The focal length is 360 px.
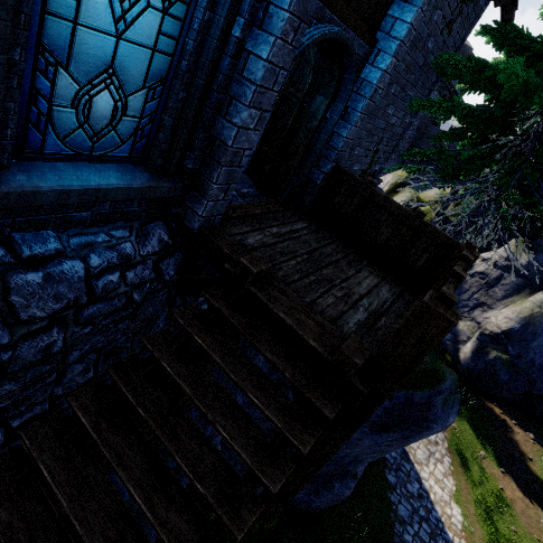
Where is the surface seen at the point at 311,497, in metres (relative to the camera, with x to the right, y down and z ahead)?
(1.04, 5.75, 9.80)

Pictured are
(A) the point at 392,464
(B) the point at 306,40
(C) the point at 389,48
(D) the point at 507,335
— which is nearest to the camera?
(B) the point at 306,40

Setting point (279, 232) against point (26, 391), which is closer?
point (26, 391)

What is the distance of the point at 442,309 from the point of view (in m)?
3.27

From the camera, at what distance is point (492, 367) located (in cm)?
2066

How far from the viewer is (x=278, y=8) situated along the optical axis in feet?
10.8

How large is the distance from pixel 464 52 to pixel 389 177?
24392 millimetres

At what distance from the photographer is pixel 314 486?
9486 mm

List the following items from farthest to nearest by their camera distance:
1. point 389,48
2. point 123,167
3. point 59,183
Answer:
point 389,48 > point 123,167 > point 59,183

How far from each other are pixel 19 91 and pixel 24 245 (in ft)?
4.40

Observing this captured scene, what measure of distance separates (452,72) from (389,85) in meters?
1.90

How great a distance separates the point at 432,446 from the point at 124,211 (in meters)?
16.0

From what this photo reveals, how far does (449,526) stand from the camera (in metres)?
13.0

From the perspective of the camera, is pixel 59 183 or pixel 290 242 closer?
pixel 59 183

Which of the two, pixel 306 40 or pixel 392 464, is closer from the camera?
pixel 306 40

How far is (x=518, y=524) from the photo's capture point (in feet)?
47.6

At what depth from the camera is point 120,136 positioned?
3.39m

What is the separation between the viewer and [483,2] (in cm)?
822

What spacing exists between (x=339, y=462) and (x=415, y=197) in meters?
8.65

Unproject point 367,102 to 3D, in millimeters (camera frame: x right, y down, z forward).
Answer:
(1658, -2926, 5913)

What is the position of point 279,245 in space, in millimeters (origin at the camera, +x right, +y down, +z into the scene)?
(120, -414, 5380)

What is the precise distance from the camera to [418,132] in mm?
34576

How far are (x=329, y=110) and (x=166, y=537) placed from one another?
5989 mm
